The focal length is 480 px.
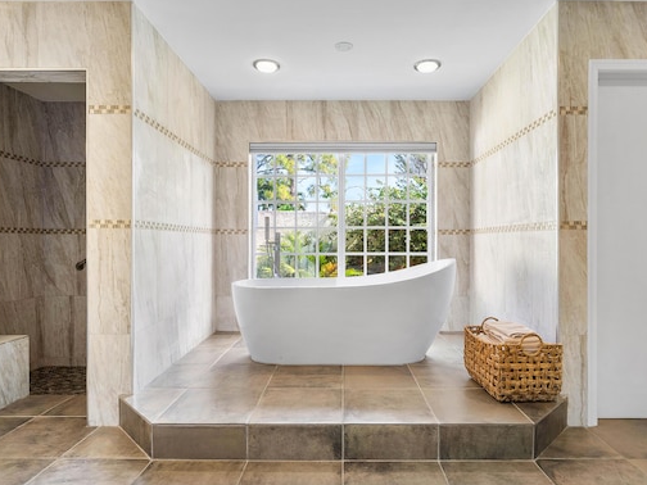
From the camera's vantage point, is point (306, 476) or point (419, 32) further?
point (419, 32)

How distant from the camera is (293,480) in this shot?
2055 millimetres

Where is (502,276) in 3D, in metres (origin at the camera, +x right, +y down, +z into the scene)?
(1.35, 0.26, 3.55)

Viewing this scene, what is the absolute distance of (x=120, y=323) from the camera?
2.64 meters

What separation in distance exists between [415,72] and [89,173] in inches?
96.3

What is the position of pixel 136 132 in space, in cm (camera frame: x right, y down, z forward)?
(-105, -62, 270)

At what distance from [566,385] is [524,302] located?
0.63 m

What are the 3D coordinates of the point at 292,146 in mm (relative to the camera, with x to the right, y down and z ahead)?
(-296, -905, 4523)

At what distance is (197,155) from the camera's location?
3.91m

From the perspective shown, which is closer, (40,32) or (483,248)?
(40,32)

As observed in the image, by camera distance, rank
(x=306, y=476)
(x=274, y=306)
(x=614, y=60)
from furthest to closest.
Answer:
(x=274, y=306) > (x=614, y=60) > (x=306, y=476)

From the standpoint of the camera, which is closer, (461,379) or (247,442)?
(247,442)

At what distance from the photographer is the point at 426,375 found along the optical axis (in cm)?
302

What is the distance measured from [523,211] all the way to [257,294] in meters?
1.85

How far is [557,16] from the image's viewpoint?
2603 millimetres

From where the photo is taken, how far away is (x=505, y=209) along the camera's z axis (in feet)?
11.5

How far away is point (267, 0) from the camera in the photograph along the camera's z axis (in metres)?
2.63

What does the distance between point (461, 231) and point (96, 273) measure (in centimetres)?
316

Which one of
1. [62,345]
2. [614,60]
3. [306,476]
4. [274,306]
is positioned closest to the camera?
[306,476]

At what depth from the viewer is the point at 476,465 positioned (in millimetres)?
2186

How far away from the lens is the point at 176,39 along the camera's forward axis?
313cm

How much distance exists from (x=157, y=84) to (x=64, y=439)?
210 centimetres

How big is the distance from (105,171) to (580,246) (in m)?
2.64
